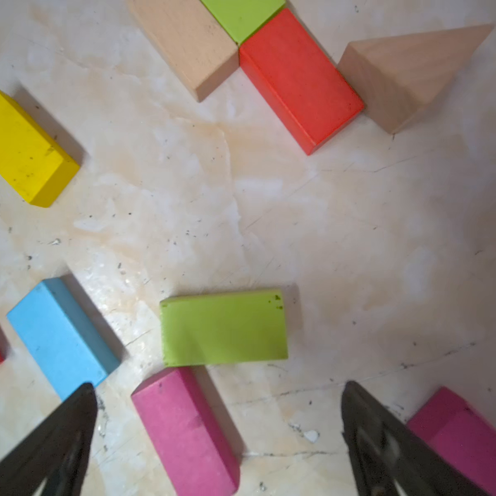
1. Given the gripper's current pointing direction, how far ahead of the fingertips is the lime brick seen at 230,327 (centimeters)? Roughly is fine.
4 cm
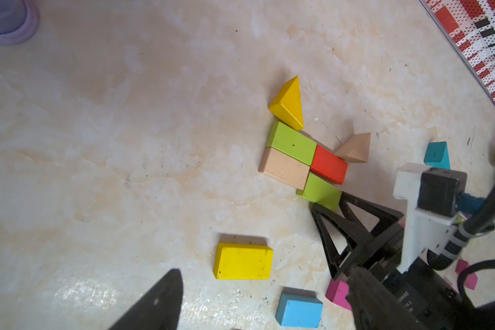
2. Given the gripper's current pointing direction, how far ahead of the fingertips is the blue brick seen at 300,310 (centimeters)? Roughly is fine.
9 cm
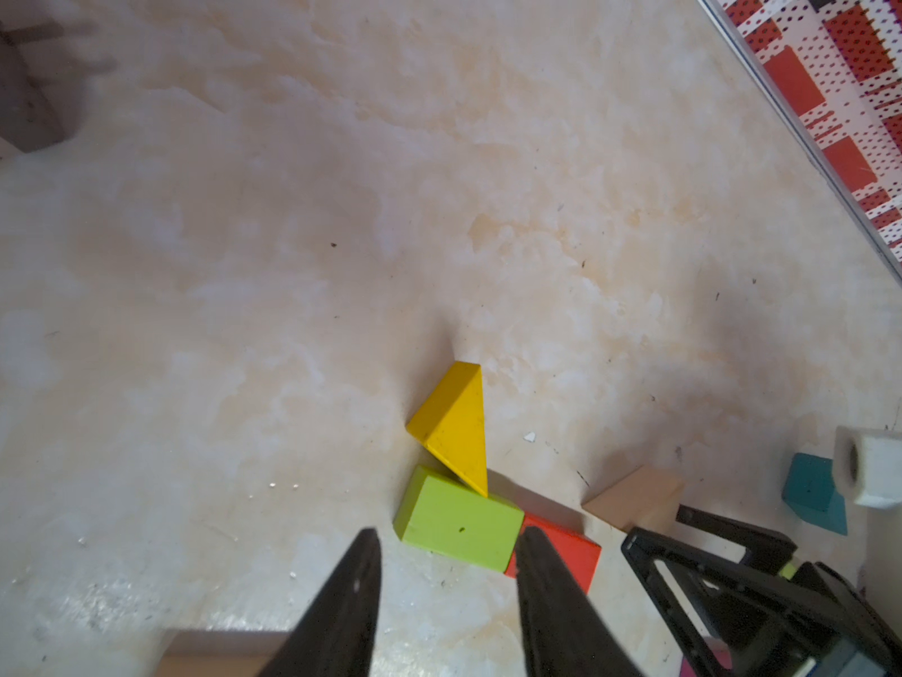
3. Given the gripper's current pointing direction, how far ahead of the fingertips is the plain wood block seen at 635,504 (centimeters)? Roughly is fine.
9 cm
